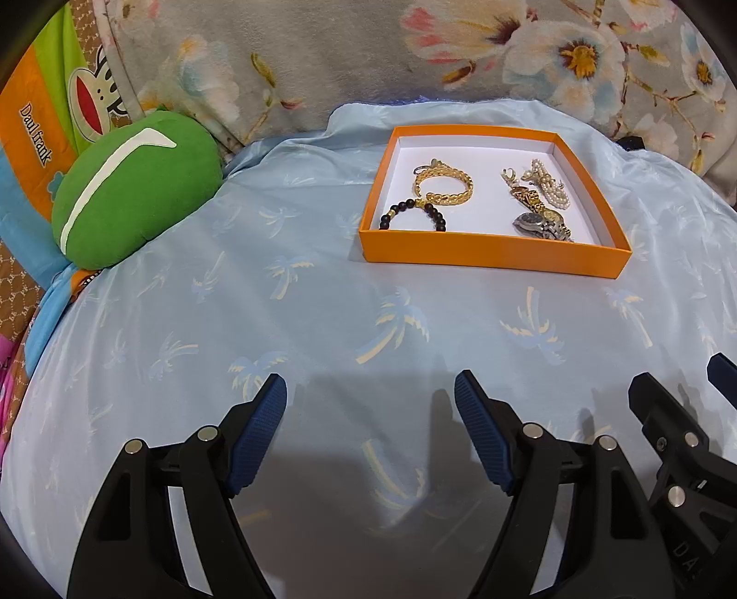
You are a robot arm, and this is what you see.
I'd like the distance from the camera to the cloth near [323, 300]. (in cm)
18.8 cm from the camera.

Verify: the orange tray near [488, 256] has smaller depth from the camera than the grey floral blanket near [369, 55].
yes

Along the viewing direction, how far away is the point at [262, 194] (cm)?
Close to 30.7 cm.

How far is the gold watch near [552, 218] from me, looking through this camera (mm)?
That's 197 mm.

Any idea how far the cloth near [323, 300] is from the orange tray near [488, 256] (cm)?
Approximately 11.5 cm.

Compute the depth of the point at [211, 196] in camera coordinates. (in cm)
Maybe 38.9 cm.

